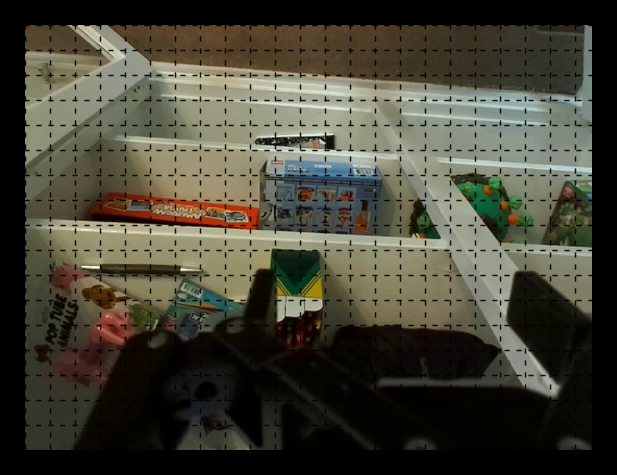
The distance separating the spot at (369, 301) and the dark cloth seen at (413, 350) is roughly 7.9 cm.
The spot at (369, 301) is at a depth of 54.3 cm.
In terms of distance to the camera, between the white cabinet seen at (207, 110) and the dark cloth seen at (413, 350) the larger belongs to the white cabinet.
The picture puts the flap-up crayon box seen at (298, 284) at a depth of 45.6 cm.
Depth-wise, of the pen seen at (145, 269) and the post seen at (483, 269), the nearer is the post.
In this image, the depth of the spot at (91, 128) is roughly 66.4 cm.
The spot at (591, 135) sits 100.8 cm from the camera.
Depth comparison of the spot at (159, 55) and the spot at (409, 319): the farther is the spot at (159, 55).
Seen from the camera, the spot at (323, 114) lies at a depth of 98.1 cm.
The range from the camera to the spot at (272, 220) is 72.7 cm.
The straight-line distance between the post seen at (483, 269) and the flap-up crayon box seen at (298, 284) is 18.6 cm.
